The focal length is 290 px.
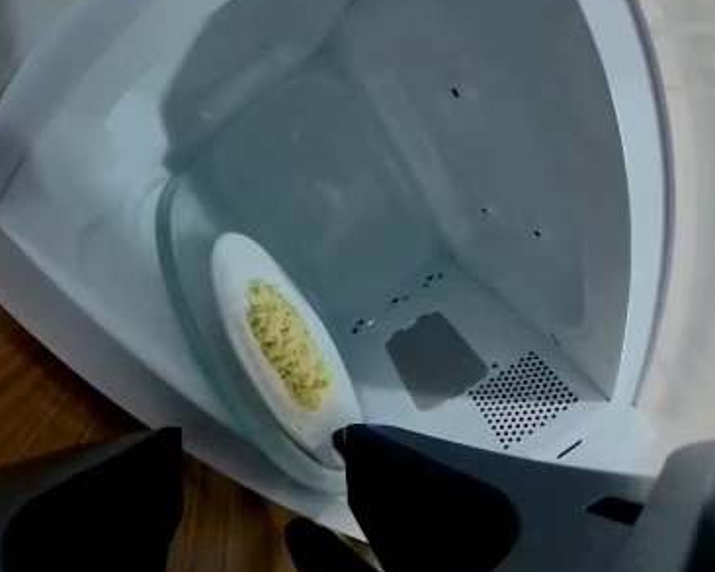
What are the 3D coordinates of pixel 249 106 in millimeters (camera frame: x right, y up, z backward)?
(-93, 173, -242)

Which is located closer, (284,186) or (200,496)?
(200,496)

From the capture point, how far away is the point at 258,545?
0.126 metres

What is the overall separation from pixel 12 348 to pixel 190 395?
0.075 meters

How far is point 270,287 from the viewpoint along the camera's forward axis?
0.183 metres

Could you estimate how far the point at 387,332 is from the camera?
342 millimetres

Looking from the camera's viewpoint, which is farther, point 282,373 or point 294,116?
point 294,116

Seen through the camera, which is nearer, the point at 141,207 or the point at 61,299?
the point at 61,299

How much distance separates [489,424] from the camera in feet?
0.707

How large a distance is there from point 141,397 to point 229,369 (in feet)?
0.121

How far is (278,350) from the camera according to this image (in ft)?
0.500

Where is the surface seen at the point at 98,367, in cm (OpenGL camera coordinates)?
(-9.0, -3.1, -7.6)

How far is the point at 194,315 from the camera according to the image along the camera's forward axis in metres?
0.102

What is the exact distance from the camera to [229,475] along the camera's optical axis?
0.394 feet

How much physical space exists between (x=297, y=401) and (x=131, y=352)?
0.287 feet

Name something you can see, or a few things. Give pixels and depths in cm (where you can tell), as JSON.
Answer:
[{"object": "clear glass turntable", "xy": [165, 248]}, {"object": "round white plate", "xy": [264, 375], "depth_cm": 12.7}]

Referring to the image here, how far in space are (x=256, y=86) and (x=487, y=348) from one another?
0.307m

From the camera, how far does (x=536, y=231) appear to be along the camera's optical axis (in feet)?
0.710
